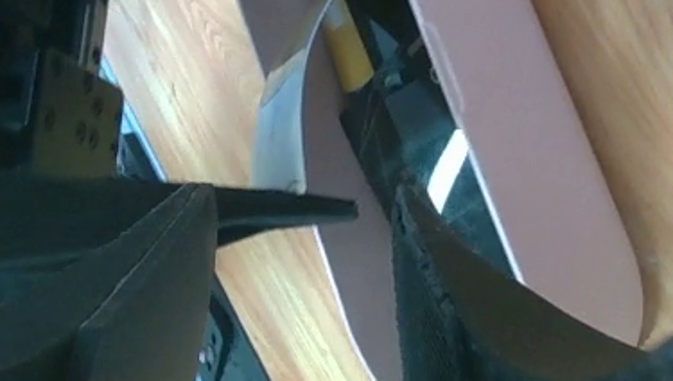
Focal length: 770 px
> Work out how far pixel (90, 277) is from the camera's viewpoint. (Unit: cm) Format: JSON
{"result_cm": 9.6}
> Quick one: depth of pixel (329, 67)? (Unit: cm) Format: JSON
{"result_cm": 28.3}
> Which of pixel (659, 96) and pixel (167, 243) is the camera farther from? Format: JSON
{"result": "pixel (659, 96)"}
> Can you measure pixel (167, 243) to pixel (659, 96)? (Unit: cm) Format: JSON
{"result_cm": 13.3}
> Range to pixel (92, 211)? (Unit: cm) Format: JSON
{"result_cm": 18.2}
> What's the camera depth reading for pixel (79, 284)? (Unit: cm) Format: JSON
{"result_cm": 9.4}
